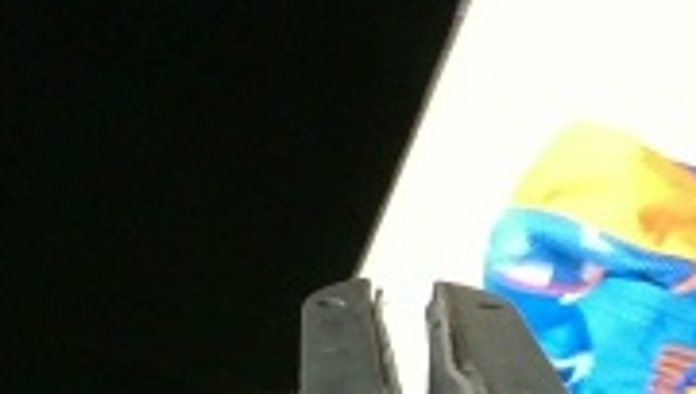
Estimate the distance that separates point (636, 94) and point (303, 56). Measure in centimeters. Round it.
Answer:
Around 89cm.
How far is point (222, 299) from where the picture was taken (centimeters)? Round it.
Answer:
Around 130cm.
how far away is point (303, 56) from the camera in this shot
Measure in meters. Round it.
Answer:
Around 1.34m.
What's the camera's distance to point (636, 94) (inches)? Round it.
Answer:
Around 20in.
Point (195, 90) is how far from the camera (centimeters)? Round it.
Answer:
Around 125cm.
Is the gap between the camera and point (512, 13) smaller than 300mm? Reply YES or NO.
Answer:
NO.
